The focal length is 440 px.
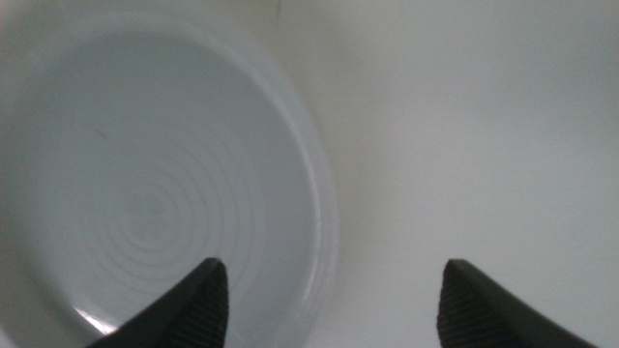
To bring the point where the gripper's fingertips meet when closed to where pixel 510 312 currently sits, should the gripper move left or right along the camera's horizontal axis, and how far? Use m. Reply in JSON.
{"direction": "right", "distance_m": 0.033}

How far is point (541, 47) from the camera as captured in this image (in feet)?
0.56

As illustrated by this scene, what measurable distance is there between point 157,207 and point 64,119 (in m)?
0.06

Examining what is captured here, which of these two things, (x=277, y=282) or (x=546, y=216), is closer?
(x=546, y=216)

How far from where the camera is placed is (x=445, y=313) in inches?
4.43

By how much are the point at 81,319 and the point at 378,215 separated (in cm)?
16.7

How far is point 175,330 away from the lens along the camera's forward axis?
8.3 centimetres

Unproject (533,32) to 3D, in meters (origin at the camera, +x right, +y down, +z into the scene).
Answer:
(0.086, -0.055, 0.169)

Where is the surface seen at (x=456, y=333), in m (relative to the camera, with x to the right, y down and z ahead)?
(0.035, 0.038, 0.105)

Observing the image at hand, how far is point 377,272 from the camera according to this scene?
0.20m

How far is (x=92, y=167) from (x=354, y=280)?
14.0 centimetres

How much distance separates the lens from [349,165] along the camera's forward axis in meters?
0.19

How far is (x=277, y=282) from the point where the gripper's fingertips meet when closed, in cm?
9.3

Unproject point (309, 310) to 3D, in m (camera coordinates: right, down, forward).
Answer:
(0.000, 0.064, 0.205)

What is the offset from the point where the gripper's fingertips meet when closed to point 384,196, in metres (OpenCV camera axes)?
(0.026, -0.022, 0.072)

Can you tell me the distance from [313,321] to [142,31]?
0.509 feet

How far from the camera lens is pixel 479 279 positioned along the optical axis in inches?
3.99

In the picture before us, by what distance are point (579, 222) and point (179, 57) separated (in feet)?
0.60

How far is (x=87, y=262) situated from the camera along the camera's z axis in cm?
23.0

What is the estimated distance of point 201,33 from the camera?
0.639 ft

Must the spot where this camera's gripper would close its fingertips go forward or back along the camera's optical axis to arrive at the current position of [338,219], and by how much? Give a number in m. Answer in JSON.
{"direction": "forward", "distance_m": 0.077}

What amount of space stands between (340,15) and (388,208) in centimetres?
8.4

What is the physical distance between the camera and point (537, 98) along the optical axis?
0.564ft

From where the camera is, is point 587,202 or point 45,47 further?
point 45,47

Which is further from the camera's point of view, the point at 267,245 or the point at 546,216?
the point at 267,245
